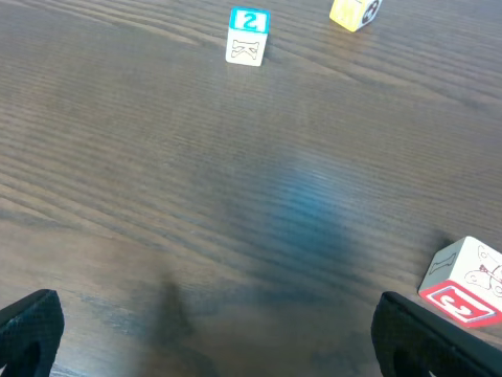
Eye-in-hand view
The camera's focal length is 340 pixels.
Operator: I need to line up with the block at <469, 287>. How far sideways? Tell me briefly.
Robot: About 123 millimeters to the right, I think.
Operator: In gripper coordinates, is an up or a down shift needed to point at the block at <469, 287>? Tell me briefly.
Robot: The gripper should go down.
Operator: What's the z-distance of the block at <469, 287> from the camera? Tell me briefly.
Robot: I'd say 162 millimeters.
